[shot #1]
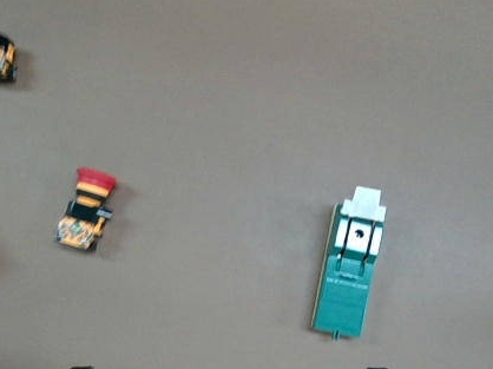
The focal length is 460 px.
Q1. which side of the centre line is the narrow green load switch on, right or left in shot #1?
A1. right

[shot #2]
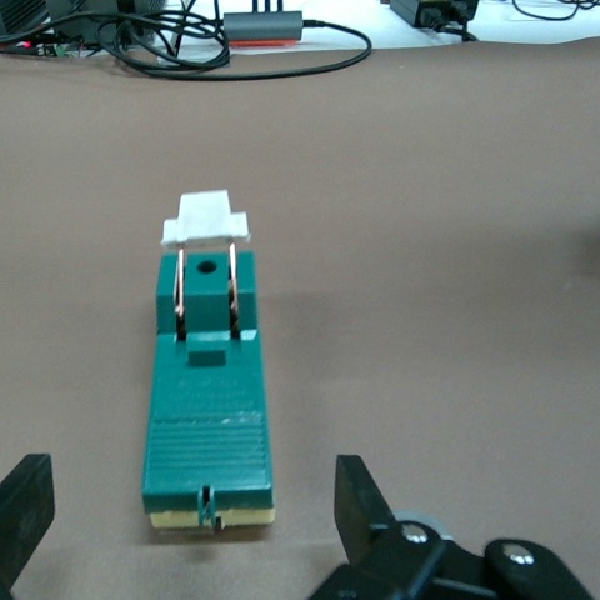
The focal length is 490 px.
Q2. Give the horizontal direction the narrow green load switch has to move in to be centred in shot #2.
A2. right

